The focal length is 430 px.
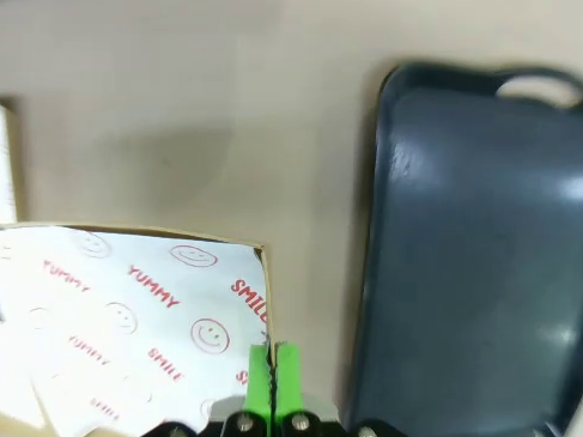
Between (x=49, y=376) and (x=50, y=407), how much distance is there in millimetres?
20

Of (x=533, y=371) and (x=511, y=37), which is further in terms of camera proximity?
(x=533, y=371)

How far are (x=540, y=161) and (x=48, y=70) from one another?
1.298 ft

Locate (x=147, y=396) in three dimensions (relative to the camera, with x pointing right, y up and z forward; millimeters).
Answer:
(-55, -68, 152)

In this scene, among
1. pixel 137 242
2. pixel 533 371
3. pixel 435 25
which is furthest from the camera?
pixel 533 371

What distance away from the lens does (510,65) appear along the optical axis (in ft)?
0.985

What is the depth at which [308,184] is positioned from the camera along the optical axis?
319 millimetres

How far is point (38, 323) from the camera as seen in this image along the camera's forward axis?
0.455 feet

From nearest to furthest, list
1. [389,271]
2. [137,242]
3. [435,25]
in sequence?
1. [137,242]
2. [435,25]
3. [389,271]

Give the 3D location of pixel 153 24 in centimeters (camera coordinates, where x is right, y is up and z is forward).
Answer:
(-9.5, 14.0, 27.8)

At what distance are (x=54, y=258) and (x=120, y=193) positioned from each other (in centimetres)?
18.8

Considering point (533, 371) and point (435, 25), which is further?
point (533, 371)

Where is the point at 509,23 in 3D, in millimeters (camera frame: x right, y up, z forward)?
(173, 157, 292)

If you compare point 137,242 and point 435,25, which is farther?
point 435,25

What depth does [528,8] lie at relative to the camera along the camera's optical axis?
28.9cm

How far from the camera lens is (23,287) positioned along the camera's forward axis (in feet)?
0.440

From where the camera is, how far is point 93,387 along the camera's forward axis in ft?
0.486

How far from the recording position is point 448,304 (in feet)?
1.154

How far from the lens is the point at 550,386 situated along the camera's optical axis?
1.292ft

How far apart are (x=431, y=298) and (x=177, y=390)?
0.837 feet

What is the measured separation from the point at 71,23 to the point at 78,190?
129 mm

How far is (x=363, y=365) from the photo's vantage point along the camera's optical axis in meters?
0.358

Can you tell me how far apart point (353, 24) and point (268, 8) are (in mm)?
61
